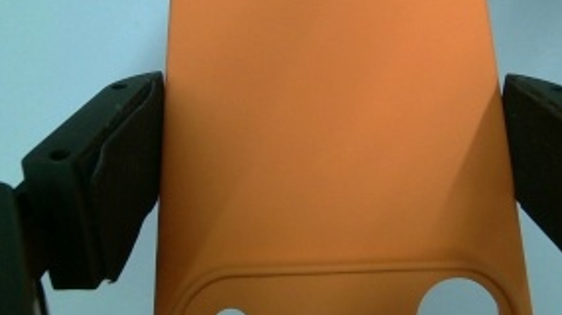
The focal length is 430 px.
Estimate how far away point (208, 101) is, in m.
0.087
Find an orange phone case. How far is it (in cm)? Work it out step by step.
Position in the image: (338, 197)
Edges: (168, 98), (497, 98)
Size in pixels = 497 - 168 = 329 px
Real size ≈ 6.8 cm
Distance = focal length × real size / size in pixels = 430 × 6.8 / 329 = 8.9 cm
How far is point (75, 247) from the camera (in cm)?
6.4
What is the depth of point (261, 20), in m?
0.091
